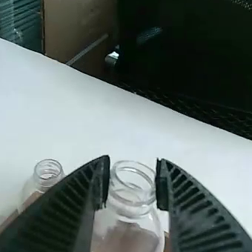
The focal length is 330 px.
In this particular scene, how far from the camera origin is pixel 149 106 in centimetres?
50.4

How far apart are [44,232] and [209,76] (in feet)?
1.81

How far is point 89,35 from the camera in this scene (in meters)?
1.54

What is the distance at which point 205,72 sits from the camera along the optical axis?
605mm

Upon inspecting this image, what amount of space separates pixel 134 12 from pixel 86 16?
91.7 centimetres

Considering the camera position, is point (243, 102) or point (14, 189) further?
point (243, 102)

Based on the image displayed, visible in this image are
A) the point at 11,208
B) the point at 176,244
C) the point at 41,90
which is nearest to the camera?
the point at 176,244

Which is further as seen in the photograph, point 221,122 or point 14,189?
point 221,122

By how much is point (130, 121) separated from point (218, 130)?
0.13 meters

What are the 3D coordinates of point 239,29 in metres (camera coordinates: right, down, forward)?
(0.176, -0.150, 0.512)

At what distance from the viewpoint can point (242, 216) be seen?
367 millimetres

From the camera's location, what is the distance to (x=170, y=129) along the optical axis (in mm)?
469

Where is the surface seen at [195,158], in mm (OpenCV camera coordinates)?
(90, 42, 430)

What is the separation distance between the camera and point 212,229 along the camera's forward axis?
3.67 inches

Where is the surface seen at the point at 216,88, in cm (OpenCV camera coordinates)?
(16.9, -7.0, 61.6)

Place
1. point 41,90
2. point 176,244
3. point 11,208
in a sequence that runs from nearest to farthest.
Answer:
point 176,244, point 11,208, point 41,90

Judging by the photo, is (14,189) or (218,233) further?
(14,189)

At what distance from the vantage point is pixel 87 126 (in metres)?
0.45

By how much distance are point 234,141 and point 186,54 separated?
20.6 centimetres

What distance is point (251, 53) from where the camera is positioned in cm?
53.0

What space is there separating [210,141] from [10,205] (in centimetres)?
26.6

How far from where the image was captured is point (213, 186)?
1.297 ft

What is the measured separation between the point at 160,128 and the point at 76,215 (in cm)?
37.1
